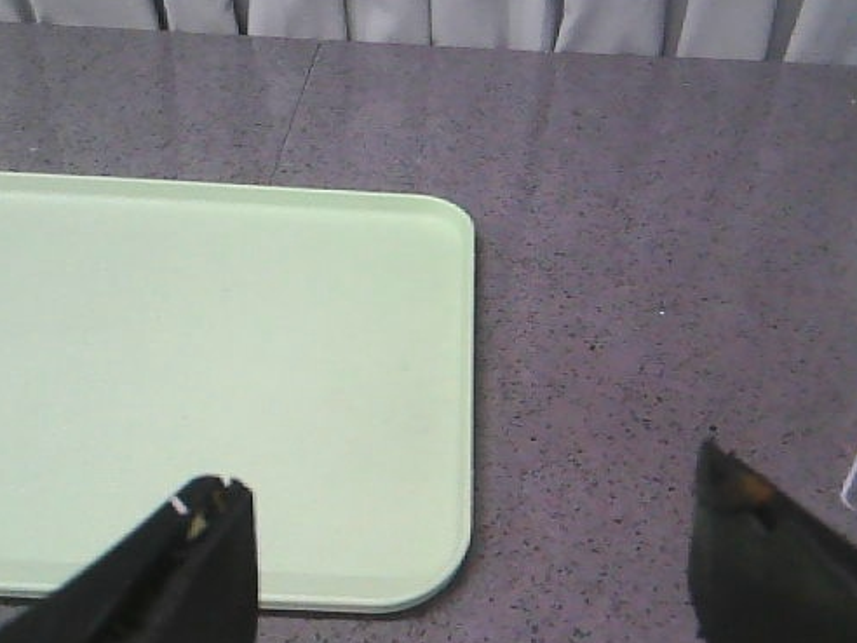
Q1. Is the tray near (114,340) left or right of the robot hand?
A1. left

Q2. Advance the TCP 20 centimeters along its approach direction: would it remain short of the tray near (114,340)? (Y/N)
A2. Y

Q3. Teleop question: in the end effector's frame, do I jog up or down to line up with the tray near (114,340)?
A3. down

